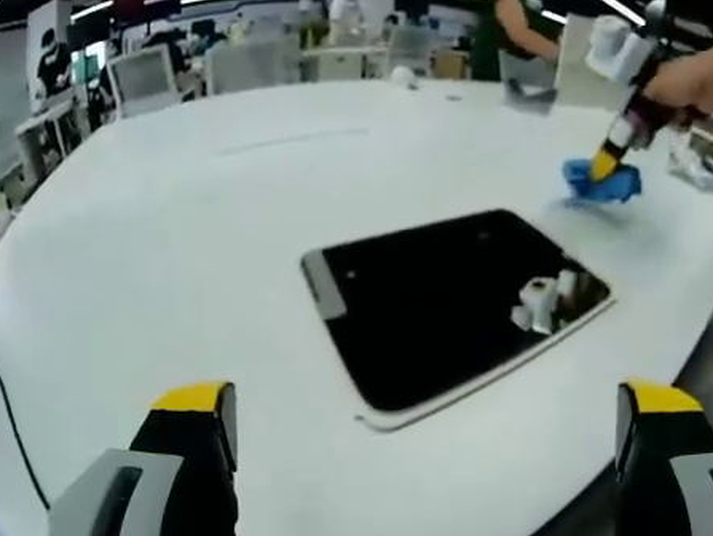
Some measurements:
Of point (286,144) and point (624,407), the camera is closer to point (624,407).
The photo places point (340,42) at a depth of 289 cm.
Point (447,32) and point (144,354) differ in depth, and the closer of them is point (144,354).
